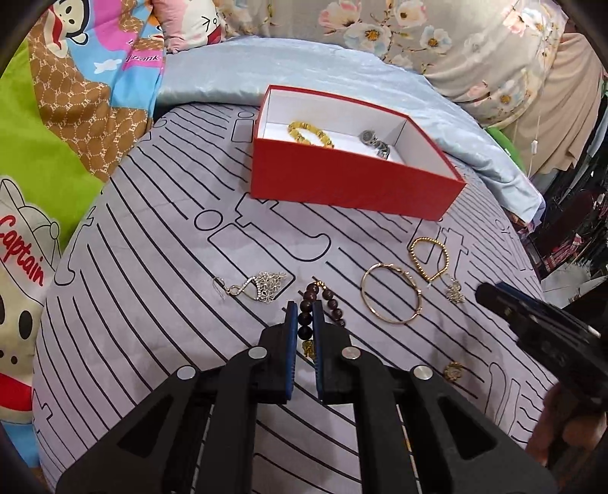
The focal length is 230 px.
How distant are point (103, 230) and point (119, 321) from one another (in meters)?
0.095

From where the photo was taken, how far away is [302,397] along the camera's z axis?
13.2 cm

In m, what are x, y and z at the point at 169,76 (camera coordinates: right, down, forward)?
(-0.284, -0.360, 0.332)

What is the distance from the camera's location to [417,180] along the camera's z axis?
0.205 m

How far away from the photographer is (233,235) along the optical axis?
0.192 meters

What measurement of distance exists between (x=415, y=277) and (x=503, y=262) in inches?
7.57

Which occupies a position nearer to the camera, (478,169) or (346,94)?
(346,94)

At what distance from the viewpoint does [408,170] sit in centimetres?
19.6

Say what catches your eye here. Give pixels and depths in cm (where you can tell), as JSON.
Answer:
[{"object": "dark bead bracelet", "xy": [310, 300]}, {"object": "red box", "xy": [353, 190], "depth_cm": 21.7}, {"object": "yellow bracelet", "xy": [310, 133]}, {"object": "watch", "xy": [374, 141], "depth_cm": 32.9}, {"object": "gold bangle", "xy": [391, 298]}]

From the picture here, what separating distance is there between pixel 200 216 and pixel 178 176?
0.227 ft

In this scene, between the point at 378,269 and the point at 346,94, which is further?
the point at 346,94

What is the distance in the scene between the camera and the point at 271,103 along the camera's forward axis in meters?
0.296

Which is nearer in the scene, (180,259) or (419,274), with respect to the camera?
(180,259)

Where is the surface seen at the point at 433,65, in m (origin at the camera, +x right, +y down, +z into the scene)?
(0.659, -0.930, 0.785)

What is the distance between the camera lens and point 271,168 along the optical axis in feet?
0.630

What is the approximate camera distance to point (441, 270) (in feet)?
0.704

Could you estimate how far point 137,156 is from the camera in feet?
0.743

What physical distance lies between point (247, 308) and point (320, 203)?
0.413 ft
